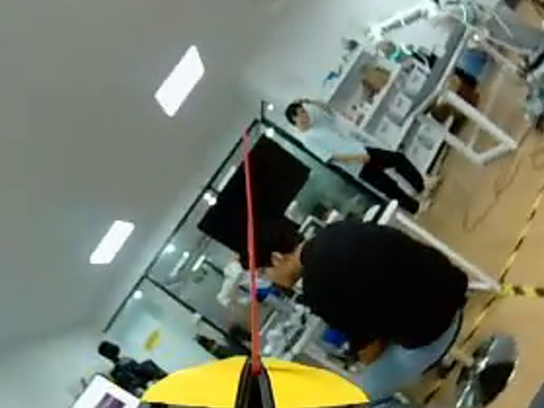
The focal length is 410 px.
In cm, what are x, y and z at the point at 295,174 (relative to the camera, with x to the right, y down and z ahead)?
(12.6, -15.7, 221.3)

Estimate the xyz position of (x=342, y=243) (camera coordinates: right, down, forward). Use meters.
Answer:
(0.247, 0.138, 1.435)

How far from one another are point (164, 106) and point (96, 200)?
42.40 inches

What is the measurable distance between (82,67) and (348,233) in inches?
74.57

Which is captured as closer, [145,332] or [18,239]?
[18,239]

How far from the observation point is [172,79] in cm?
343.8

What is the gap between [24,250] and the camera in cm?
288.5

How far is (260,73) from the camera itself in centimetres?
481.9

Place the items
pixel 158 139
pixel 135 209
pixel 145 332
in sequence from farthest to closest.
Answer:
pixel 145 332
pixel 135 209
pixel 158 139

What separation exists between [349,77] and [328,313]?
3729 millimetres

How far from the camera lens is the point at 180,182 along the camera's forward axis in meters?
5.42

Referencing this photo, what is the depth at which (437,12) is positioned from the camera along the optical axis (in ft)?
7.15

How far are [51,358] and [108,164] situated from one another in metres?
2.54

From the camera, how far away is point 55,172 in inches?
106.41

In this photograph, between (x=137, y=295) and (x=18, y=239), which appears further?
(x=137, y=295)

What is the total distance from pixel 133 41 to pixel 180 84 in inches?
41.90

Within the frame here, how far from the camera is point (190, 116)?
14.163ft

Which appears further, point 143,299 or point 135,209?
point 143,299

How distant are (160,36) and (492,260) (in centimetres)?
271.6

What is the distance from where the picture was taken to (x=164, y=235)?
19.390ft

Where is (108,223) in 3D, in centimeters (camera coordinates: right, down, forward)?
(-172.9, 22.0, 411.7)

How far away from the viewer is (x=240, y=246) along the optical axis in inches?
85.54

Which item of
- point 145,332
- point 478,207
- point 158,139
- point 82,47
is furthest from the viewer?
point 145,332
